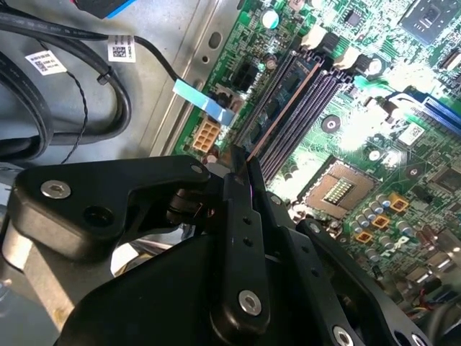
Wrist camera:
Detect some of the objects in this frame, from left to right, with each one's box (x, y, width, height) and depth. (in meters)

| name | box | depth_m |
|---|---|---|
| black cable | [0, 1, 131, 160] | 0.182 |
| black cable | [0, 52, 53, 110] | 0.139 |
| black cable | [0, 12, 179, 69] | 0.127 |
| green motherboard | [174, 0, 287, 285] | 0.195 |
| black RAM module | [237, 51, 88, 108] | 0.168 |

